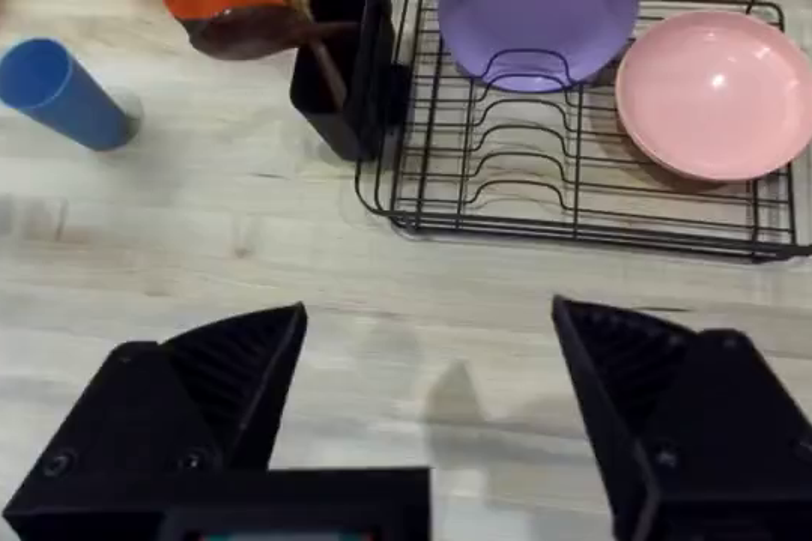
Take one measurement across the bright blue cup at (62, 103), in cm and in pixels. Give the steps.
True span ≈ 6.5 cm
Edge pixels: (51, 126), (82, 66)
Span in pixels = √((82 - 51)² + (126 - 66)²) = 68 px
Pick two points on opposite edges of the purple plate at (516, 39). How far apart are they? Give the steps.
True span ≈ 16.4 cm
Edge pixels: (447, 45), (624, 45)
Span in pixels = 624 - 447 = 177 px
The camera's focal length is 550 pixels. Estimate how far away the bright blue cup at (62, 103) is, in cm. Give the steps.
Depth = focal length · true span / span in pixels = 550 · 6.5 / 68 = 52.6 cm
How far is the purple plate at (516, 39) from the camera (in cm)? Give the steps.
Depth = focal length · true span / span in pixels = 550 · 16.4 / 177 = 51.0 cm
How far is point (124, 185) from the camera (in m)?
0.581
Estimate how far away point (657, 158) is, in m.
0.492
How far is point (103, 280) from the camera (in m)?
0.555
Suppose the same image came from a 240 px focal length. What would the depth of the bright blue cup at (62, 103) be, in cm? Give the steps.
Depth = focal length · true span / span in pixels = 240 · 6.5 / 68 = 22.9 cm
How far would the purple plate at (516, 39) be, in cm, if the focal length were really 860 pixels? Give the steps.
Depth = focal length · true span / span in pixels = 860 · 16.4 / 177 = 79.7 cm
